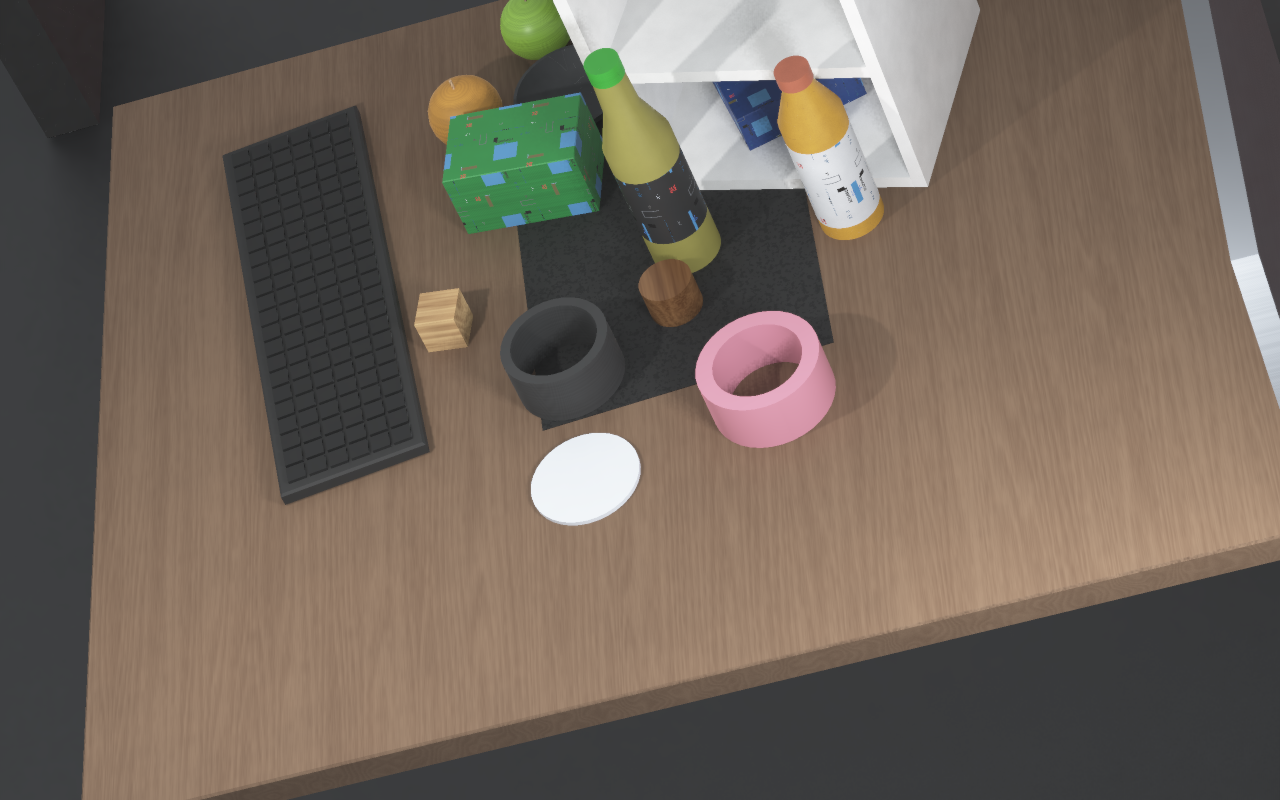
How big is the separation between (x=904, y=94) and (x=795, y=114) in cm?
10.8

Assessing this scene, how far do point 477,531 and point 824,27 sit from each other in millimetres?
505

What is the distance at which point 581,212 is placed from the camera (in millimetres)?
3876

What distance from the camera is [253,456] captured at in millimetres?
3815

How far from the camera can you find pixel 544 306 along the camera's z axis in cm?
375.0

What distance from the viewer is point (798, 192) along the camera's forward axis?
3812mm

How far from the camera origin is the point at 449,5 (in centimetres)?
557.8

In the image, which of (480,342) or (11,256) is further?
(11,256)

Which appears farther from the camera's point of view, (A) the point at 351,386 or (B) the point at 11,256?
(B) the point at 11,256

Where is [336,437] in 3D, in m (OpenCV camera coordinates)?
(-0.254, 0.031, 3.774)

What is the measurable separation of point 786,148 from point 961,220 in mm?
186

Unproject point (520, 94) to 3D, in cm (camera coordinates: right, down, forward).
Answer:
(-10.5, -26.9, 396.8)

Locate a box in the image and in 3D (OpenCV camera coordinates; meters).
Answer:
(524, 163), at (-0.098, -0.202, 3.840)

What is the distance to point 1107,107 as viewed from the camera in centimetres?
376.2

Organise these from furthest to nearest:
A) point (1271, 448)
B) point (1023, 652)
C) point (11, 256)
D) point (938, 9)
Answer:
point (11, 256), point (1023, 652), point (938, 9), point (1271, 448)

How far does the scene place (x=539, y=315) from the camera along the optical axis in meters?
3.751

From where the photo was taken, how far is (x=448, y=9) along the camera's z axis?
557.3 cm

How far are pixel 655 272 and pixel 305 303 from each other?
332mm
